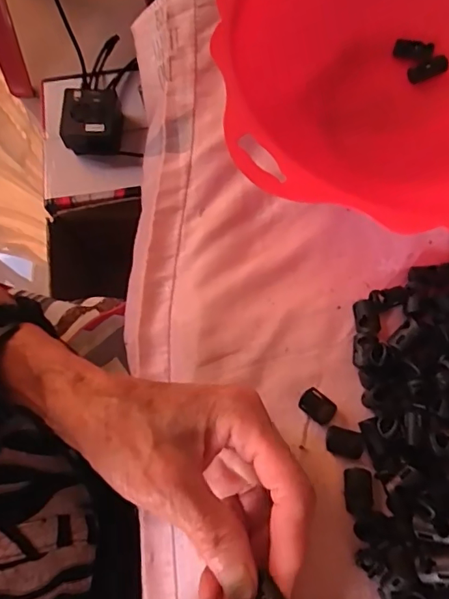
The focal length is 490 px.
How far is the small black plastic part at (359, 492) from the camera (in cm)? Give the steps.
Edges: (356, 467), (361, 517)
Physical size: about 2.7 cm
Size in pixels = sqrt((361 - 356)^2 + (517 - 467)^2) = 50 px
Distance = focal length * physical size / size in pixels = 490 * 2.7 / 50 = 26.5 cm
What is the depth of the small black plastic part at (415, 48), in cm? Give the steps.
Edges: (393, 48), (433, 52)
Physical size: about 3.0 cm
Size in pixels = sqrt((433 - 393)^2 + (52 - 48)^2) = 40 px
Distance = focal length * physical size / size in pixels = 490 * 3.0 / 40 = 36.8 cm
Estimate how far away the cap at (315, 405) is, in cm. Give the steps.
Edges: (301, 395), (333, 420)
Physical size: about 2.3 cm
Size in pixels = sqrt((333 - 301)^2 + (420 - 395)^2) = 41 px
Distance = focal length * physical size / size in pixels = 490 * 2.3 / 41 = 27.5 cm
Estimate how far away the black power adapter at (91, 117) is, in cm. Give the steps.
Edges: (92, 88), (92, 156)
Physical size: about 9.7 cm
Size in pixels = 156 - 88 = 68 px
Distance = focal length * physical size / size in pixels = 490 * 9.7 / 68 = 69.9 cm
